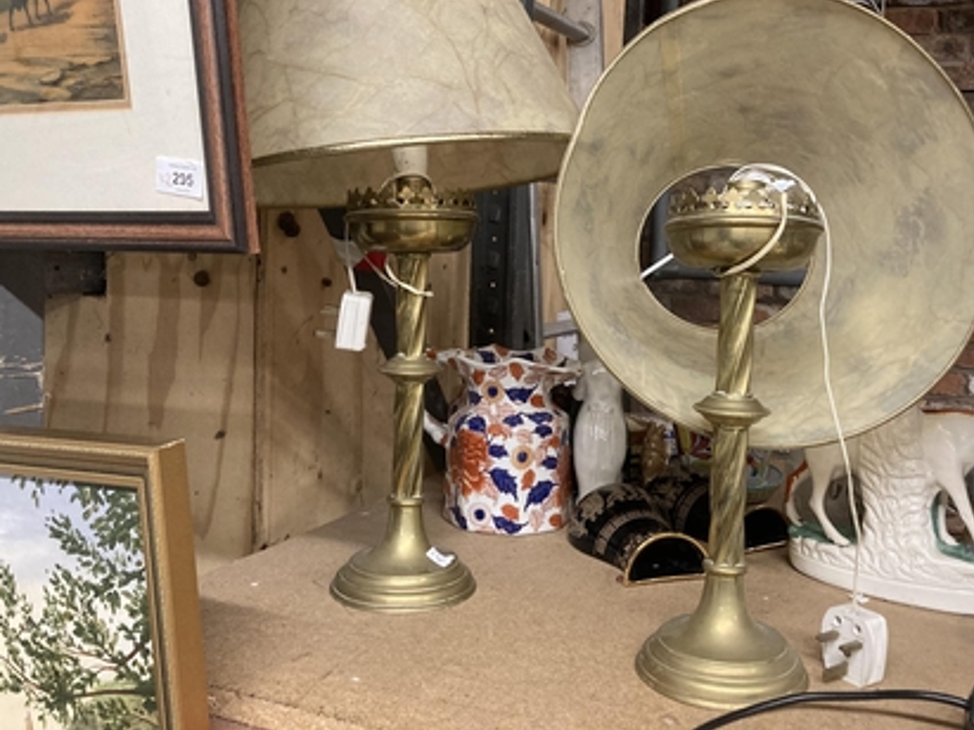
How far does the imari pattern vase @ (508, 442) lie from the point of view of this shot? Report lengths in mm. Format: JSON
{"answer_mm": 1282}

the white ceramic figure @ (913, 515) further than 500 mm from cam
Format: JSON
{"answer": true}

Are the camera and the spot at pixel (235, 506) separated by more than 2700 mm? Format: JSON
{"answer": false}

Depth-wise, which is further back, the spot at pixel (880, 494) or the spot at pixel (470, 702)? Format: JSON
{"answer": "spot at pixel (880, 494)"}

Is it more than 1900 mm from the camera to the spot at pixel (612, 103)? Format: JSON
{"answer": false}

